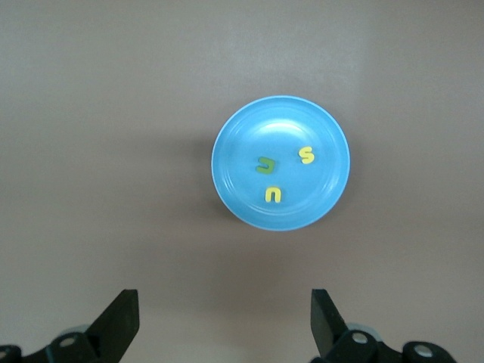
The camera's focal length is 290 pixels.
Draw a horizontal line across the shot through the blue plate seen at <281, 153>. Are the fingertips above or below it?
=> In the shot, the fingertips are below the blue plate seen at <281, 153>.
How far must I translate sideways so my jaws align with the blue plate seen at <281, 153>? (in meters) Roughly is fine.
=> Lining my fingers up with the blue plate seen at <281, 153> takes a sideways move of 0.07 meters right.
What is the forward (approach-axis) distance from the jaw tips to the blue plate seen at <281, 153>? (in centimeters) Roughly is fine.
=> Along where the gripper points, the separation between its tips and the blue plate seen at <281, 153> is 28 centimeters.
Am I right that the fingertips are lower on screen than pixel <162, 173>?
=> Yes.
